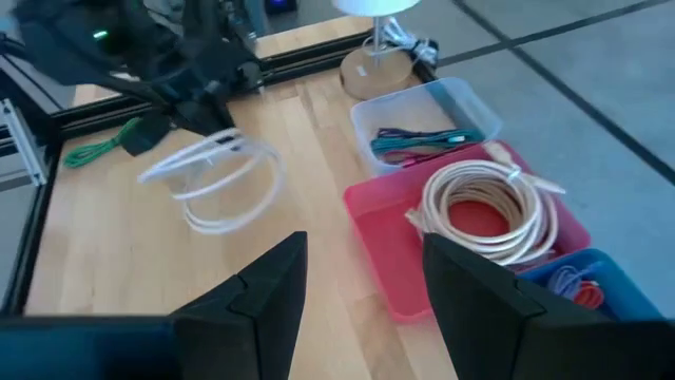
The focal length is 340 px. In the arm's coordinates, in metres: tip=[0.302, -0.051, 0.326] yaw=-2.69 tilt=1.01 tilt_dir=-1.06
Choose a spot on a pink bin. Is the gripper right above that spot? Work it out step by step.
Pink bin: at (390, 253)
Going straight down, the gripper lands: below the picture
Offset right in the picture ~ 0.033 m
Offset up in the picture ~ 0.163 m
Picture right, in the arm's axes = (cos(yaw), sin(yaw)) = (cos(-2.69), sin(-2.69)) = (-0.900, -0.436)
Picture up, in the arm's axes = (-sin(yaw), cos(yaw)) = (0.436, -0.900)
Move = offset right * picture right + offset up * picture up = 0.033 * (-0.900, -0.436) + 0.163 * (0.436, -0.900) = (0.041, -0.161) m
Goal = tip + move = (0.302, -0.051) + (0.041, -0.161) = (0.343, -0.212) m
Distance to move = sqrt(0.041**2 + (-0.161)**2) = 0.166 m
Lined up (within 0.02 m)? 0.166 >= 0.02, so no
